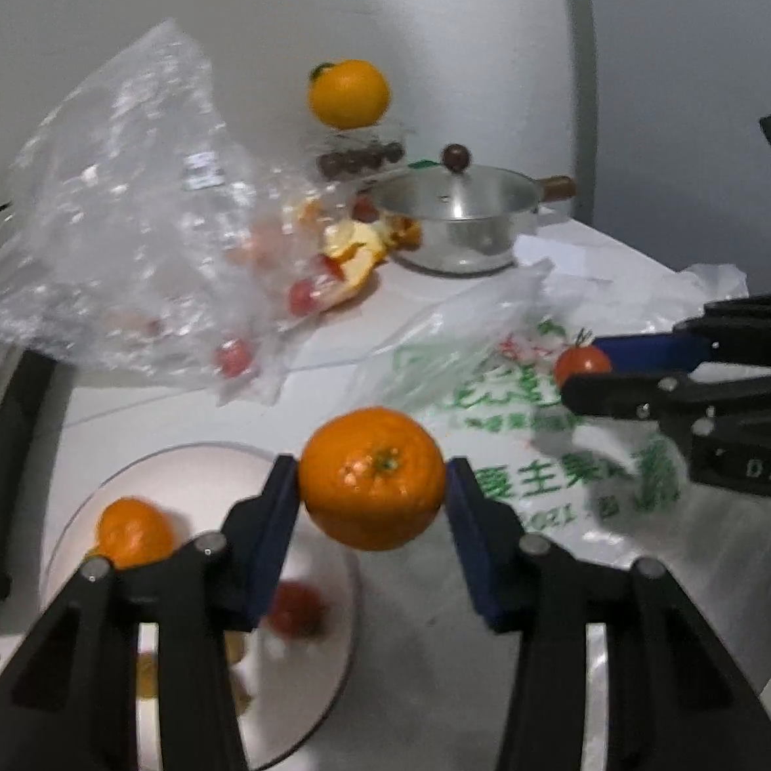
(1) Is the big orange at (370,469) over 0.09 m across?
Solution: no
(2) Hey, in this wrist-cam shot, is the red tomato at (297,611) down or up from the big orange at (370,469)?
Solution: down
(3) in the photo, does the big orange at (370,469) have to go down or up to get to the white plate at (293,682)?
Solution: down
